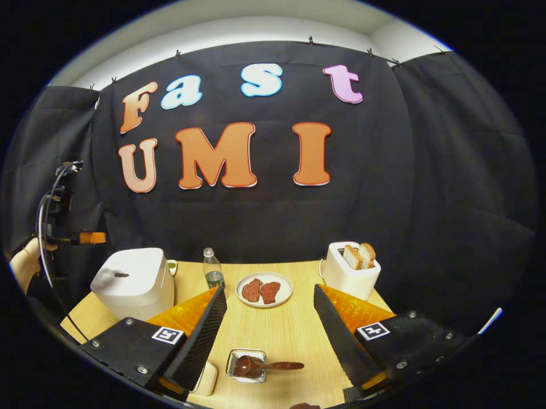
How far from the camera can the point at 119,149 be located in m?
0.699

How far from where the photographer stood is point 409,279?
2.104 ft

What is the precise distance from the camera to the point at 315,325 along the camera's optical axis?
38.0 cm

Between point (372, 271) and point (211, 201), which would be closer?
point (372, 271)

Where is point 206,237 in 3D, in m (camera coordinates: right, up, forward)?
(-0.314, -0.179, 0.810)

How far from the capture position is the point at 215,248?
82.4 cm

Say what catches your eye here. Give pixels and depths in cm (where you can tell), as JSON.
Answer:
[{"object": "table", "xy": [293, 336], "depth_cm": 34.9}, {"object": "wall", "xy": [412, 187], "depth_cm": 73.1}, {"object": "holder", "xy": [247, 366]}]

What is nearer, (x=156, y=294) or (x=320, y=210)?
(x=156, y=294)

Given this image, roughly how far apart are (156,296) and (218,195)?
1.739 ft

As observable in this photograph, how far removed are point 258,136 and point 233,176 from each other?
0.713 ft

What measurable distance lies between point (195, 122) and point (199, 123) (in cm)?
1.8

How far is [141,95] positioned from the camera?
62.4 cm

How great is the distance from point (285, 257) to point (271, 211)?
0.874 feet

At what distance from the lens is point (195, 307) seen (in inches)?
4.01

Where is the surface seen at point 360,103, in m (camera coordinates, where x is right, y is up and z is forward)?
(0.412, 0.537, 0.652)

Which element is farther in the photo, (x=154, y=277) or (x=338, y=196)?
(x=338, y=196)

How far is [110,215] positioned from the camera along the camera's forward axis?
800mm

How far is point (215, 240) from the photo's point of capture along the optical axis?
81.3 cm
